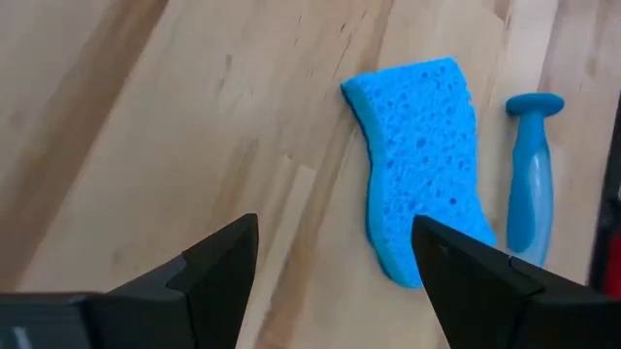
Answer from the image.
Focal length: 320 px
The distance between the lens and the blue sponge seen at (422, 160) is 0.15 meters.
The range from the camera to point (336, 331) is 0.15 meters.
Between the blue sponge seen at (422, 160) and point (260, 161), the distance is 0.08 meters.
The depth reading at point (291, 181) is 0.14 meters.
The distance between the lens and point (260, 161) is 0.14 meters.
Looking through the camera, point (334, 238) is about 0.15 meters away.
